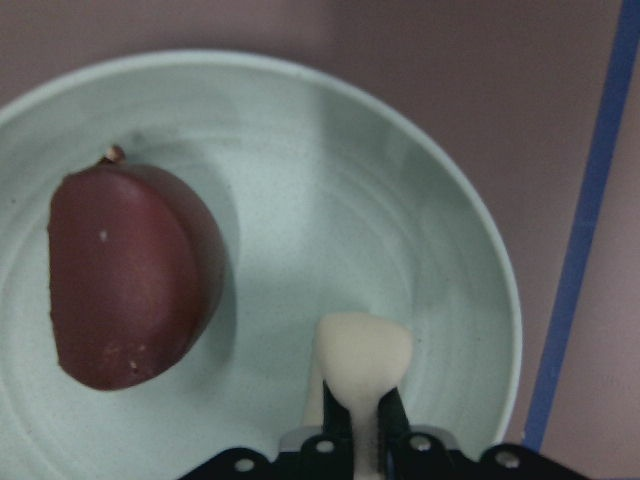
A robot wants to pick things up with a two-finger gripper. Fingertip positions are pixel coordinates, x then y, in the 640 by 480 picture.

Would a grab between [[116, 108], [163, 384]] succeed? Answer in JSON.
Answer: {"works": true}

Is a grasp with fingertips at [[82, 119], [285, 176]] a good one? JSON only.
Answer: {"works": false, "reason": "slips"}

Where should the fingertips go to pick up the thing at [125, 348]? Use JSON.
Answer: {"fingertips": [[40, 253], [258, 264]]}

